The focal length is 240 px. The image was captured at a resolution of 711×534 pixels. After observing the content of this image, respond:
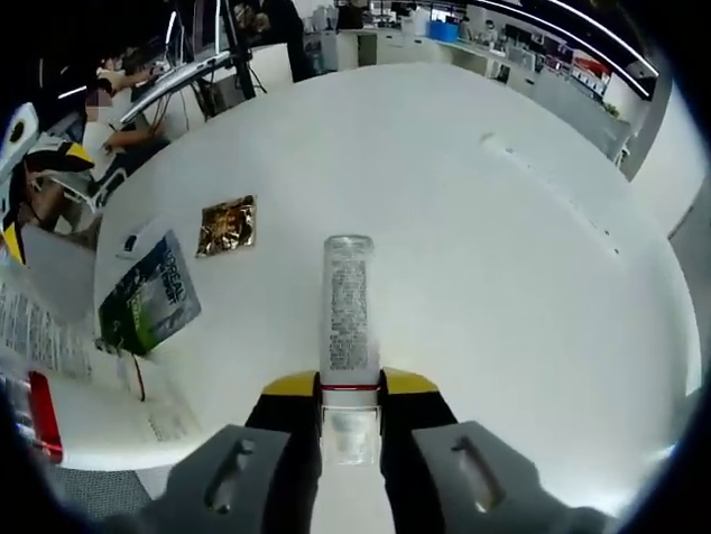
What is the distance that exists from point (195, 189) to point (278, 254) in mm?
171

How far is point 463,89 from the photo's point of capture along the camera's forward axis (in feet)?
1.359

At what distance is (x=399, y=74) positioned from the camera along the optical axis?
0.446 metres

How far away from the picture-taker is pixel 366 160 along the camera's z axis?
0.239 metres

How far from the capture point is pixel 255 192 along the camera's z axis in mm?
221

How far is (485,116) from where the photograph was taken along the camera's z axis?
0.326 m

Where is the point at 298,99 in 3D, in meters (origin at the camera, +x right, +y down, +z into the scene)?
(-0.107, -0.318, 0.357)

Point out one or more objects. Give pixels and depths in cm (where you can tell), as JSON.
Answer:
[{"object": "clear tube", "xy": [347, 306]}, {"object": "white worktop", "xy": [502, 278], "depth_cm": 16.5}]

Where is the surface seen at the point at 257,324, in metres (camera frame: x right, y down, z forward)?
(-0.069, 0.041, 0.153)

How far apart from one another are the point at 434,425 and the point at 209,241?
0.726 ft

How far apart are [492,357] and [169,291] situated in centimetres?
26.6

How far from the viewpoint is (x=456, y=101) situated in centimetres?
35.5

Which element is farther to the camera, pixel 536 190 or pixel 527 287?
pixel 536 190

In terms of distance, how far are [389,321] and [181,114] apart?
1.805 metres

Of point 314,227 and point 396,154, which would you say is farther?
point 396,154

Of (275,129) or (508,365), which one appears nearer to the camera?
(508,365)

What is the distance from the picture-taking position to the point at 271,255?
0.596 feet

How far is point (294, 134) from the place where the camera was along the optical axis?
0.918ft
